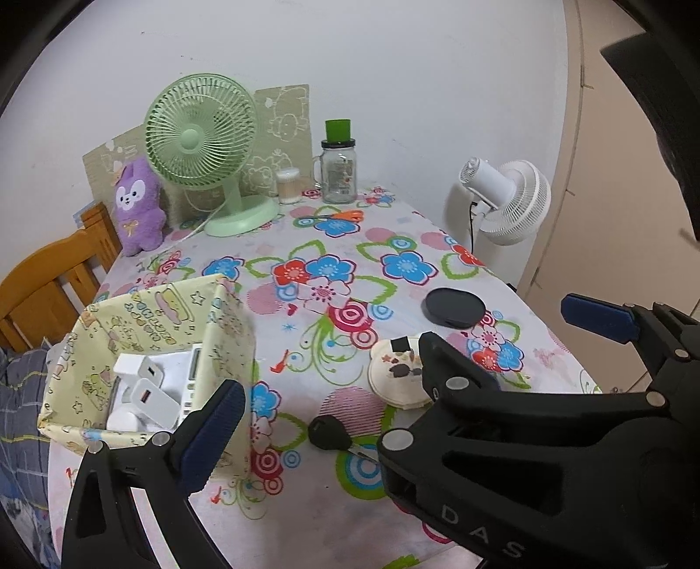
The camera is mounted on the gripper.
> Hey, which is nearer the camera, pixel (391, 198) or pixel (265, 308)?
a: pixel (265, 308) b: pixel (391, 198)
a
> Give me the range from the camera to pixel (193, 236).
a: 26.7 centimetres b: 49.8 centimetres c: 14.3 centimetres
b
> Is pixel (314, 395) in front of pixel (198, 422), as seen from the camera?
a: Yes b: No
b
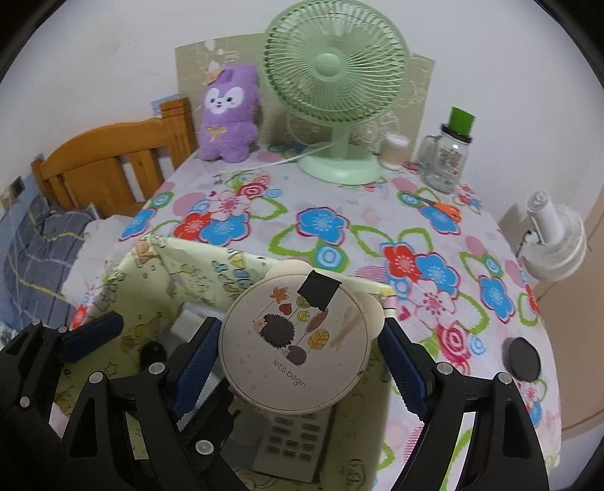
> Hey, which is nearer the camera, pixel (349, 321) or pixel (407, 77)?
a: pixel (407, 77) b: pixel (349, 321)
b
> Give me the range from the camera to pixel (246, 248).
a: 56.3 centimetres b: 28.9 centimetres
b
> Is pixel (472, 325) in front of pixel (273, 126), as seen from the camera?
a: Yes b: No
a
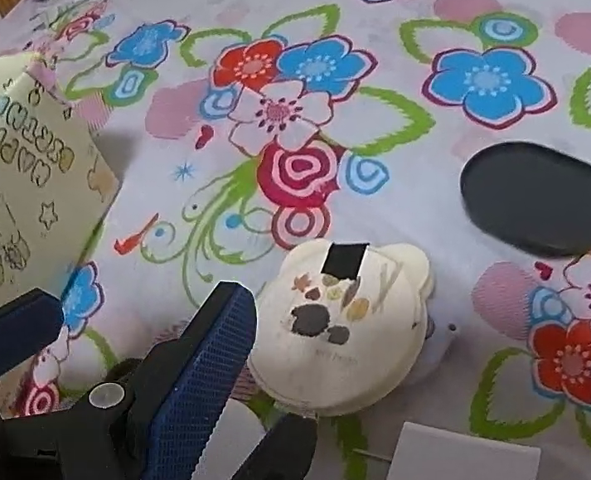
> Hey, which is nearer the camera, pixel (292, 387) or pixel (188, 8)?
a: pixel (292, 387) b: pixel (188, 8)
a
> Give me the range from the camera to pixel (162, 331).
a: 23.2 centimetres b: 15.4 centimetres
a
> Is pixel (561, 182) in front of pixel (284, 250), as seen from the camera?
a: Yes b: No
a
